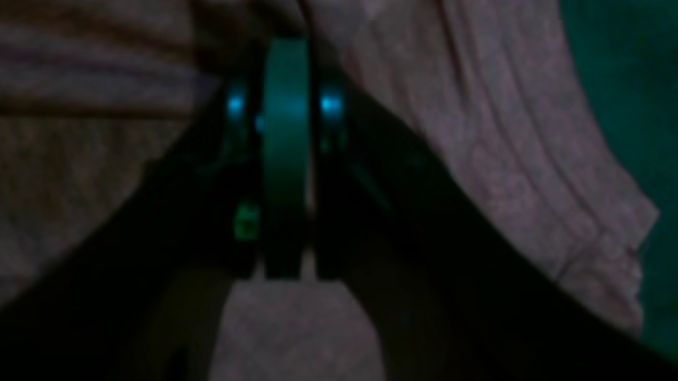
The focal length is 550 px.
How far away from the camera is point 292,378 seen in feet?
0.570

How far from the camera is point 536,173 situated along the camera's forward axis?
0.162 metres

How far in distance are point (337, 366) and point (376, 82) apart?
0.090 metres

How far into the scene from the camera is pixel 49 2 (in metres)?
0.110

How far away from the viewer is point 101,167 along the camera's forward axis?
0.429 ft

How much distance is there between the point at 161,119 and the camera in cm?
12.9

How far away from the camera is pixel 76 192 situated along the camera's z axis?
132mm

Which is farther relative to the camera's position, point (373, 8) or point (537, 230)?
point (537, 230)

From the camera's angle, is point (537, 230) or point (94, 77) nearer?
point (94, 77)

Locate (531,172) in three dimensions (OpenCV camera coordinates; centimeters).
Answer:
(5.4, -0.6, 16.2)

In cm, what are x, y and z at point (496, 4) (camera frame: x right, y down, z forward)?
(3.9, -4.7, 13.6)

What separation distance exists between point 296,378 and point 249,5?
113mm

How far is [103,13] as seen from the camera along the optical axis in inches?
4.46

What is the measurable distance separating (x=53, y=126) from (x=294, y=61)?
67 mm

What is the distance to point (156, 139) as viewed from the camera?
131 mm

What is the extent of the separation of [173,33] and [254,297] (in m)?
0.077

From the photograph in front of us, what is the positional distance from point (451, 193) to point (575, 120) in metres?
0.100

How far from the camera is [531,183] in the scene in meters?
0.163

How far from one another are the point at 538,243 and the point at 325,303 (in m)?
0.066

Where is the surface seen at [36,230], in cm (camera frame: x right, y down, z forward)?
(-7.5, 1.0, 13.4)
